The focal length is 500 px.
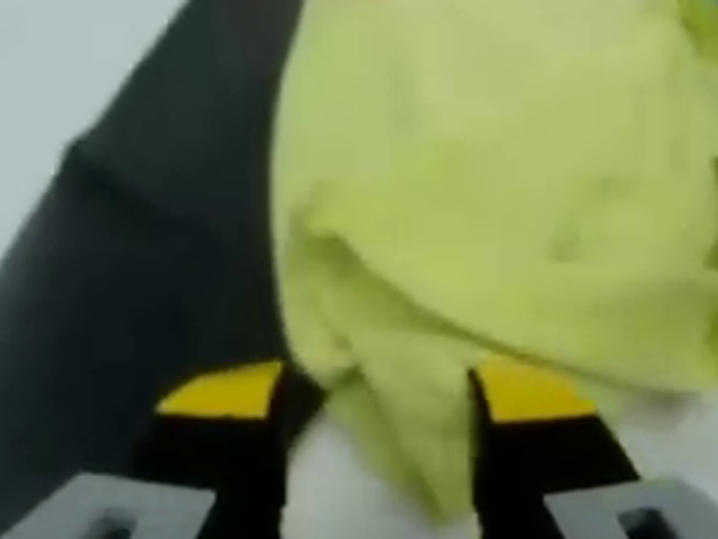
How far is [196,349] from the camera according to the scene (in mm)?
175

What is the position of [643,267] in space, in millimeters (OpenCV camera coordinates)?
(118, 4, 185)

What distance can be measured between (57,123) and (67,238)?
0.056 meters

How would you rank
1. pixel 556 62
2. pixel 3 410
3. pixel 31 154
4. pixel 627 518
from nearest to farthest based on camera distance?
1. pixel 627 518
2. pixel 3 410
3. pixel 31 154
4. pixel 556 62

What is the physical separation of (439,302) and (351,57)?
113 millimetres

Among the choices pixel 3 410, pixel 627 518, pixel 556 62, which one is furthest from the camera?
pixel 556 62

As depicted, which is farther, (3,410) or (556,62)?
(556,62)

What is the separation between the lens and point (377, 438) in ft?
0.566

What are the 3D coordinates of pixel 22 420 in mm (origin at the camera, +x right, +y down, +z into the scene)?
(-131, 68, 160)

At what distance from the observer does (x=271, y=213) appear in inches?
7.36

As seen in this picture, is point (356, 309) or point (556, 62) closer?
point (356, 309)

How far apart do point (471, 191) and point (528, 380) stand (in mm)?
106

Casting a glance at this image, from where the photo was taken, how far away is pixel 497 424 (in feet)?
0.299

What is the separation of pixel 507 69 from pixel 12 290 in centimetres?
23.9

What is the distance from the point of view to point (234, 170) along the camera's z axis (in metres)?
0.189

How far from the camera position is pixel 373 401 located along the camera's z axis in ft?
0.567

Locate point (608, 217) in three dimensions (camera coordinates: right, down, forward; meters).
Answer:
(0.108, -0.018, 0.198)

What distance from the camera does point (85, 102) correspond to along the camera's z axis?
0.191 meters

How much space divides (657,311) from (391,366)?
0.346ft

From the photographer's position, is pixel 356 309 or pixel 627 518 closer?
pixel 627 518

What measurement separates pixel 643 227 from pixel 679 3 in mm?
142

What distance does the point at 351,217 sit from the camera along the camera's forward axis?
17.8cm

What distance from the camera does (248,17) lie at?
0.204 meters
